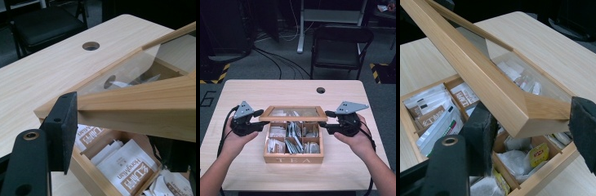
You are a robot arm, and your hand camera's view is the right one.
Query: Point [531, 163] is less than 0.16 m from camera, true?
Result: No.
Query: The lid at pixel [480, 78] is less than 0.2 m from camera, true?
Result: Yes.
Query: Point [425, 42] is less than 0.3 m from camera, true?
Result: No.
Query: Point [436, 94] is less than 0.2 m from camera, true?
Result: No.
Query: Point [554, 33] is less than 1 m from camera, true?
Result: Yes.
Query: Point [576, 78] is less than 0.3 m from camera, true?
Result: No.
